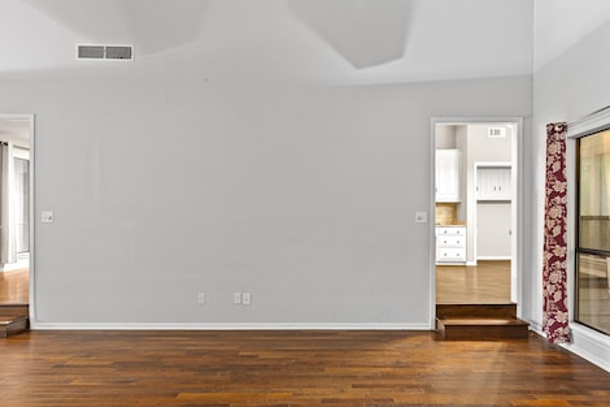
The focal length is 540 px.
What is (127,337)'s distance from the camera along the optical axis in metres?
5.57

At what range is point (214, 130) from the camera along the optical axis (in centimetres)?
597

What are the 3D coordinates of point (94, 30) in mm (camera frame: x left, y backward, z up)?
(2294, -6045, 1879)

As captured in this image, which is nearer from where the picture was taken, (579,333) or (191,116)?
(579,333)

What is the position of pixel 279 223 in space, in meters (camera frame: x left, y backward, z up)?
(0.27, -5.92, -0.22)

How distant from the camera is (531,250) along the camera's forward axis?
5793mm

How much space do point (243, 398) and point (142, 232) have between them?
289 centimetres

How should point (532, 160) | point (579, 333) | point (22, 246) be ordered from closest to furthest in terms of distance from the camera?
1. point (579, 333)
2. point (532, 160)
3. point (22, 246)

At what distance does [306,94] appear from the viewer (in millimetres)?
5947

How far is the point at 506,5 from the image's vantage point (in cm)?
592

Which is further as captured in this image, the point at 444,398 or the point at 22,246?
the point at 22,246

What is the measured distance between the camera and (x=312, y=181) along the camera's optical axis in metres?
5.91

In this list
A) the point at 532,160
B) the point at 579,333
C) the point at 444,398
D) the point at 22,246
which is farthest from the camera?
the point at 22,246

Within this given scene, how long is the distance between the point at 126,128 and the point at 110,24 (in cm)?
115

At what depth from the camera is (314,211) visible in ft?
19.4

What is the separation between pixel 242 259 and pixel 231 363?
1.59 m

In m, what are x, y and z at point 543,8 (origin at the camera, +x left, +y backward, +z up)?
(-2.53, -5.66, 2.06)

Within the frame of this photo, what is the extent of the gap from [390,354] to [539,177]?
255 cm

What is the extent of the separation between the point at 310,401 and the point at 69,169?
13.0 feet

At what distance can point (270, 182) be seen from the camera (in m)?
5.93

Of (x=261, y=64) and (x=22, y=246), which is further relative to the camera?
(x=22, y=246)

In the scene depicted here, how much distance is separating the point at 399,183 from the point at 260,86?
73.3 inches

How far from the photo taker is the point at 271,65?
5.97 metres
